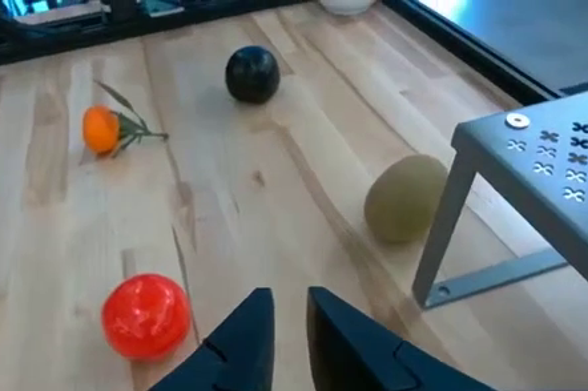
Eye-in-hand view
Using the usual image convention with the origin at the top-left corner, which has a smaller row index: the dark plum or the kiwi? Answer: the dark plum
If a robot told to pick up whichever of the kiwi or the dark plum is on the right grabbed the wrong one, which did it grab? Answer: the dark plum
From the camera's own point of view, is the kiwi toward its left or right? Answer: right
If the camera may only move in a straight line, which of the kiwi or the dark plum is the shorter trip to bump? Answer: the kiwi
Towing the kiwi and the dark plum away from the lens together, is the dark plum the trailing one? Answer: no
